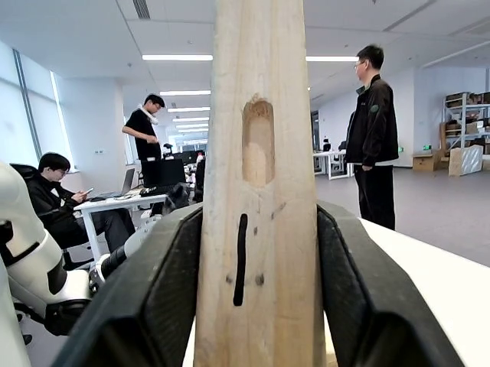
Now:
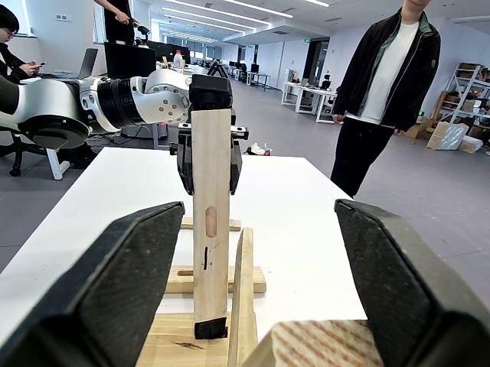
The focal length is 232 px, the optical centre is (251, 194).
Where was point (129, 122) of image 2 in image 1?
moved
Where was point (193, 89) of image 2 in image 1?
moved
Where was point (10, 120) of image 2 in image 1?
moved
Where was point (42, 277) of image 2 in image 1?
out of view
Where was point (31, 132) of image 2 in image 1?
moved
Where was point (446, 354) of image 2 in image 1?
on the gripper
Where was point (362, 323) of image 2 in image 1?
on the gripper
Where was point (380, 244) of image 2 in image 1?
on the gripper
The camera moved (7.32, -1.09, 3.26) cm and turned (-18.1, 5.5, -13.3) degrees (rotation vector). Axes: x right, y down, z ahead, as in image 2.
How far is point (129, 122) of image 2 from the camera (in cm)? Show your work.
In image 1: it moved, so can't triangulate
Estimated depth: about 31.3 cm
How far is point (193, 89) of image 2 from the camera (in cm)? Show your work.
In image 1: it moved, so can't triangulate
Estimated depth: about 21.3 cm
